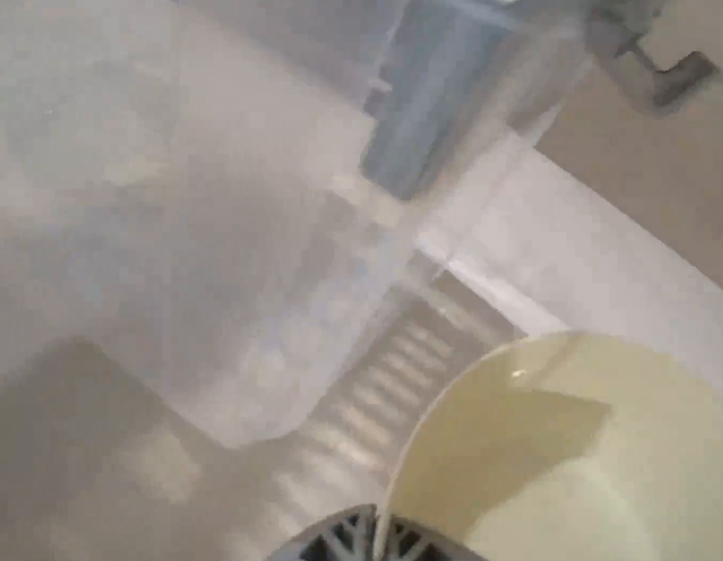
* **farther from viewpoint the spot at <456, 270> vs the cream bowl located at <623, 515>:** The spot at <456, 270>
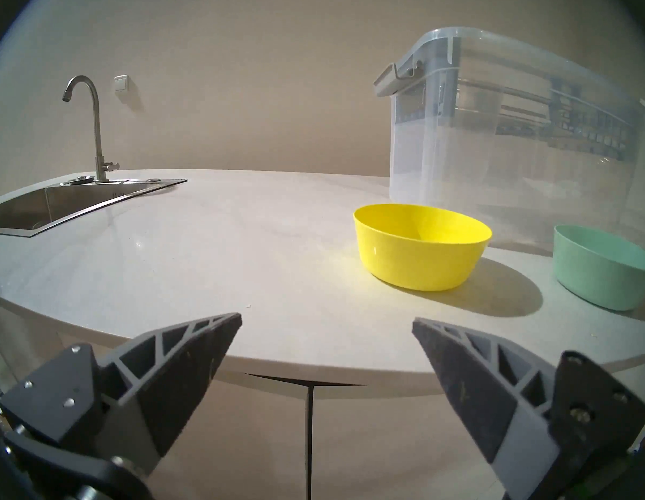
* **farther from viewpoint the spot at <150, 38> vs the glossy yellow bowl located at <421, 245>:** The spot at <150, 38>
